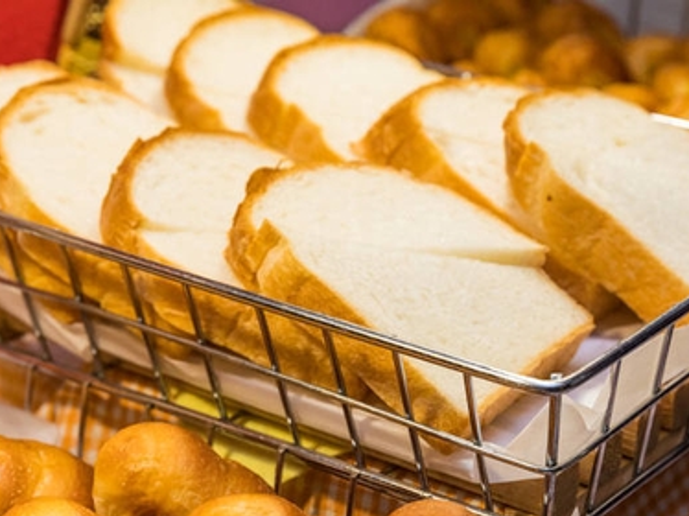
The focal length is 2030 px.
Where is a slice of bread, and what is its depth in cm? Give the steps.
Location: (409, 282)
Opposite edges: (247, 198), (564, 360)
Apparent size = √((564 - 247)² + (360 - 198)²) = 356 px
True size ≈ 15.9 cm
Depth = focal length · true size / apparent size = 2030 · 15.9 / 356 = 90.7 cm
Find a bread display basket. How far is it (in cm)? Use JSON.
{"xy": [476, 459], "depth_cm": 83.9}
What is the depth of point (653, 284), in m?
0.931
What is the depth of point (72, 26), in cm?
116.6
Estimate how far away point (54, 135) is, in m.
1.017
